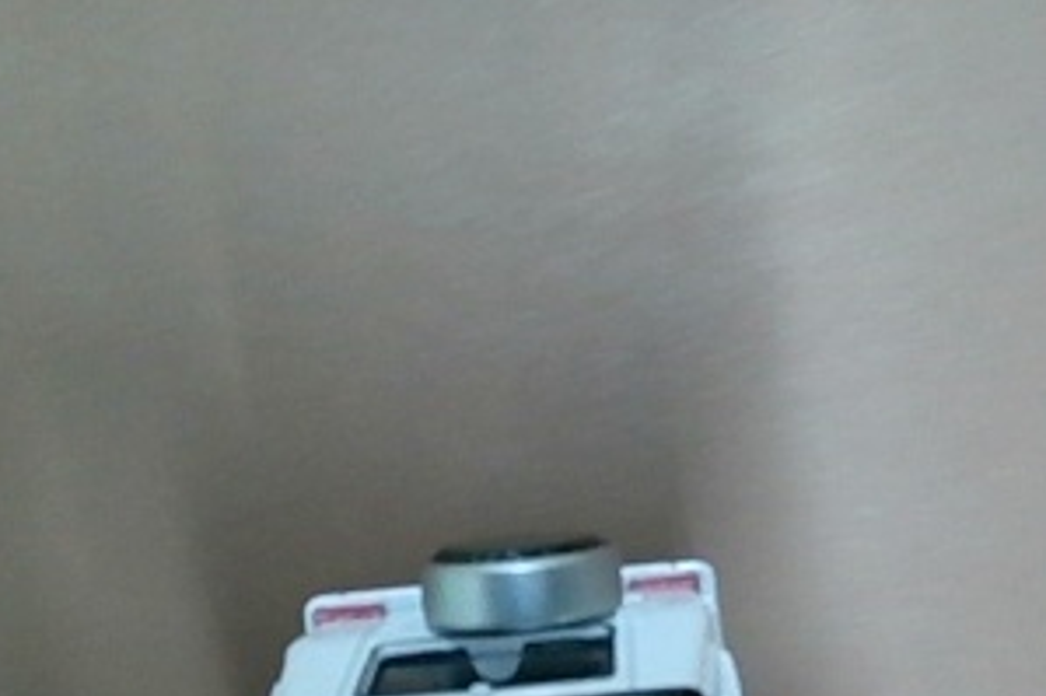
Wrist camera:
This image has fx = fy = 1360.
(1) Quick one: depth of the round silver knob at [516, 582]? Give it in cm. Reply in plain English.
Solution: From the viewpoint of this photo, the round silver knob at [516, 582] is 13.9 cm away.
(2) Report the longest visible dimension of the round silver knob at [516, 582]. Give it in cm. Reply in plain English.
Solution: The estimate for the length of the round silver knob at [516, 582] is 2.0 cm.
